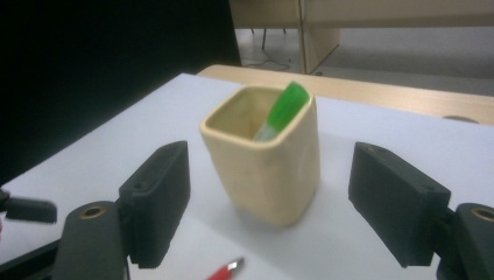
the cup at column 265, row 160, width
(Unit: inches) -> 4 inches
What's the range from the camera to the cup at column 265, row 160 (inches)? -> 7 inches
